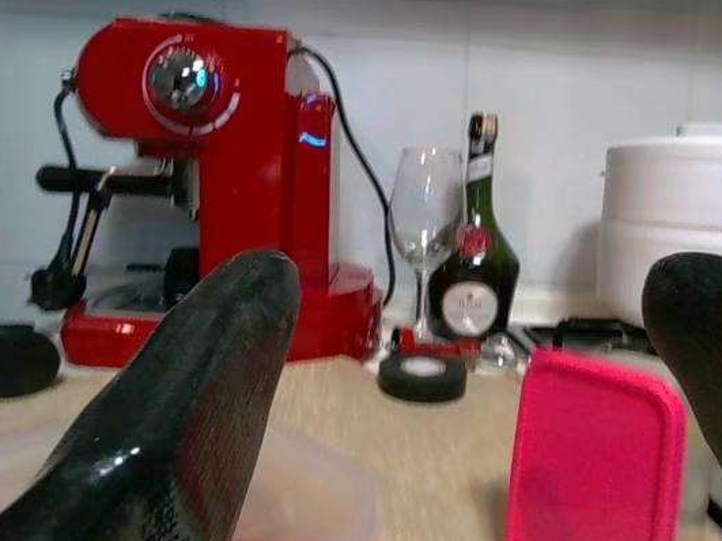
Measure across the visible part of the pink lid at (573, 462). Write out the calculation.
Actual size ~ 6.7 cm
Endpoints: (513, 455), (683, 475)
Apparent size = sqrt((683 - 513)**2 + (475 - 455)**2) = 171 px
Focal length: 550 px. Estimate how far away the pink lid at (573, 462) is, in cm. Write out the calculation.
Distance = focal length * actual size / apparent size = 550 * 6.7 / 171 = 21.5 cm
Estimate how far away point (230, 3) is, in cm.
64.8
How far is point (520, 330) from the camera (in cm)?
60.3
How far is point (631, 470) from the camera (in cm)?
19.3
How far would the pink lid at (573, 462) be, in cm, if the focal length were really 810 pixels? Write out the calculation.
Distance = focal length * actual size / apparent size = 810 * 6.7 / 171 = 31.7 cm
